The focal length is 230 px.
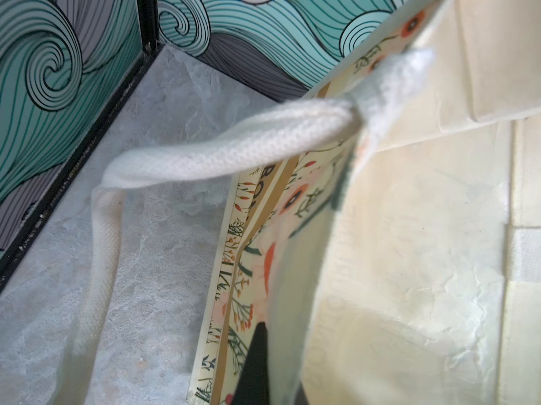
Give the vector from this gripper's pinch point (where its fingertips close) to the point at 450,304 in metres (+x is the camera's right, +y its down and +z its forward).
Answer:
(0.177, 0.039, 0.129)

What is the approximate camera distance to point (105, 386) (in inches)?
11.57

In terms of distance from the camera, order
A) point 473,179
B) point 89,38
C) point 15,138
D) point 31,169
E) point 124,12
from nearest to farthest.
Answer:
point 473,179, point 15,138, point 31,169, point 89,38, point 124,12

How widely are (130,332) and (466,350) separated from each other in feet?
1.34

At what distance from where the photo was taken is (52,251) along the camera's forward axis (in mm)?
320

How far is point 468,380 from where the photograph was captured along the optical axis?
212 mm

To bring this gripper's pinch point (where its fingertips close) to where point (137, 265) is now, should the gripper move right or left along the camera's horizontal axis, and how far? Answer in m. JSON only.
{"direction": "left", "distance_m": 0.208}

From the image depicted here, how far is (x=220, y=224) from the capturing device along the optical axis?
427 millimetres

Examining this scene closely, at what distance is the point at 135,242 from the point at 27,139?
200 millimetres

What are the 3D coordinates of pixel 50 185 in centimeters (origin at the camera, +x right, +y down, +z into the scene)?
(-38.1, -2.8, 38.2)

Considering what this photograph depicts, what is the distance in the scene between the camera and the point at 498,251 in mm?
212

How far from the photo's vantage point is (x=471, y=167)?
0.20 metres

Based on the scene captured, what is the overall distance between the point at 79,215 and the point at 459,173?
1.599 ft

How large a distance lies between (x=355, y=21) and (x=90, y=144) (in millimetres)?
555

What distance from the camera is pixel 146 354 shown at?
32.2 centimetres

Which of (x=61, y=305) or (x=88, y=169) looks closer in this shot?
(x=61, y=305)

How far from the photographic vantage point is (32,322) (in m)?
0.29

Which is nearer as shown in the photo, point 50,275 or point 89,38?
point 50,275

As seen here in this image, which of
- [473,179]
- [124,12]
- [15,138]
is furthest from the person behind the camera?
[124,12]

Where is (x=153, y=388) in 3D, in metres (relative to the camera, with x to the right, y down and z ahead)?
(-0.166, 0.247, 0.311)

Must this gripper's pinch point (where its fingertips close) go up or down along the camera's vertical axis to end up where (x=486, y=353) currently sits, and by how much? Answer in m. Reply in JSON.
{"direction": "down", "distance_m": 0.078}

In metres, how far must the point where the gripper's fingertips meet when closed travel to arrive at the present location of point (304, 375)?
0.13

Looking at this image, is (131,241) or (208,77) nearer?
(131,241)

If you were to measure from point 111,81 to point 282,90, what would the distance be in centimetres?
38.0

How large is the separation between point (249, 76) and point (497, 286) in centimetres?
58.4

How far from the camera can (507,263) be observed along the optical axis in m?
0.21

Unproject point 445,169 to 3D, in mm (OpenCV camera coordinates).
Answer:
(153, -27, 204)
